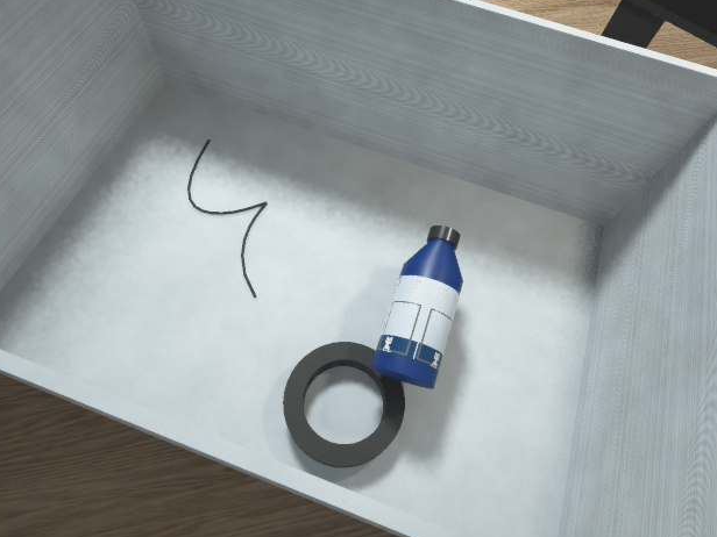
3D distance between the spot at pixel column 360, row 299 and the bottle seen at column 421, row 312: 11.3 cm
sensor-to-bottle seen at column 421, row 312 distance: 41.6 cm
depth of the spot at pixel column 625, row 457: 36.6 cm
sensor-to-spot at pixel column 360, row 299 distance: 51.6 cm
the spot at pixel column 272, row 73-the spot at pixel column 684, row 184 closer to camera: The spot at pixel column 684, row 184
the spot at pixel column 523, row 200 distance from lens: 58.7 cm
